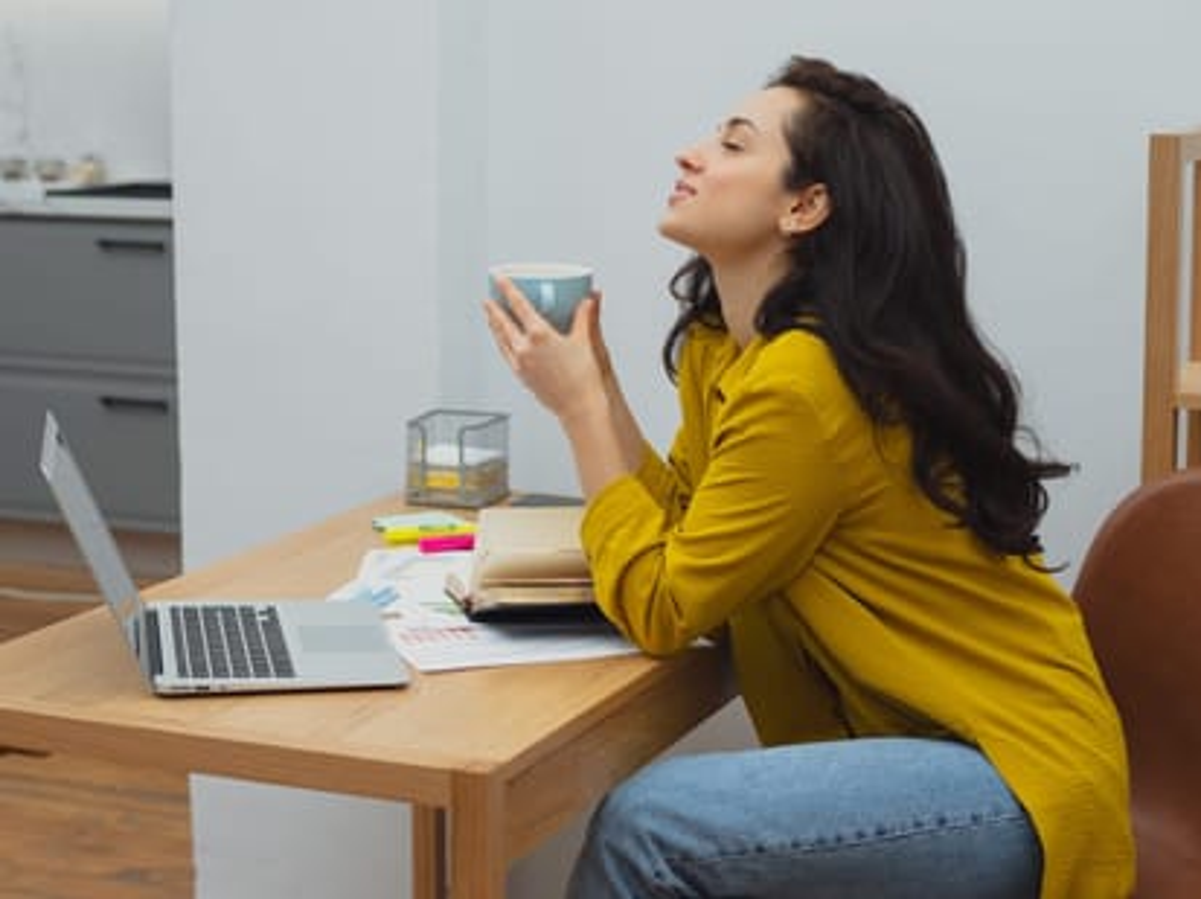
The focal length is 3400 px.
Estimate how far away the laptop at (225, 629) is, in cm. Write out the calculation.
Edges: (38, 452), (412, 677)
Real size ≈ 43.5 cm
Size in the image = sqrt((412 - 38)^2 + (677 - 452)^2) = 436 px
Distance from the camera = focal length * real size / size in the image = 3400 * 43.5 / 436 = 339.2 cm
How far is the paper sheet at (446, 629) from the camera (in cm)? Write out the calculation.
Edges: (334, 593), (635, 650)
Real size ≈ 32.1 cm
Size in the image = sqrt((635 - 334)^2 + (650 - 593)^2) = 306 px
Distance from the camera = focal length * real size / size in the image = 3400 * 32.1 / 306 = 356.7 cm
